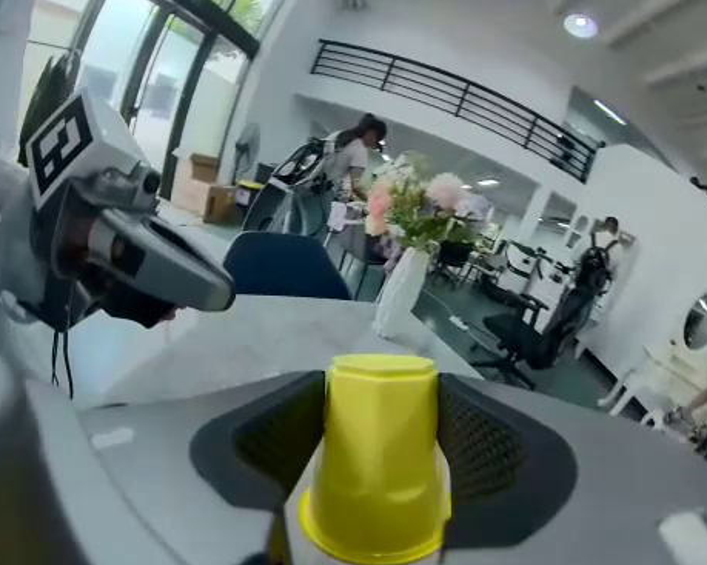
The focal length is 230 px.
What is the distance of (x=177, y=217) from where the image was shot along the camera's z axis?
2342 mm

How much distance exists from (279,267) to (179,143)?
3.027 metres

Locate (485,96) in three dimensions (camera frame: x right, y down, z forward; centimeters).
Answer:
(241.9, -350.4, 314.4)

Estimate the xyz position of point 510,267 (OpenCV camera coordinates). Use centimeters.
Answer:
(255.2, -21.4, 328.4)

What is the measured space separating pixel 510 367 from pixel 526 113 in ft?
15.410

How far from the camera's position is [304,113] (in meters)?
4.138

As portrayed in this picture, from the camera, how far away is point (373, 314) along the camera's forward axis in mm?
598

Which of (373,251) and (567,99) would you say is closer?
(373,251)

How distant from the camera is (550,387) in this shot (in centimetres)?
160.7

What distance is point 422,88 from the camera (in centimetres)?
337.7

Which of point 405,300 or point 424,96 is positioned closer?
point 405,300

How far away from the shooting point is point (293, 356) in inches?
15.45

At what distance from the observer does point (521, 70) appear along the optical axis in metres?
2.746

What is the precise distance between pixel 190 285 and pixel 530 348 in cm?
177.3

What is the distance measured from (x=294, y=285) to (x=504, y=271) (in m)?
3.657

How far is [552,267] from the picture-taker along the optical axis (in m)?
2.831

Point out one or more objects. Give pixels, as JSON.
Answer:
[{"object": "yellow cup", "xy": [379, 454]}]
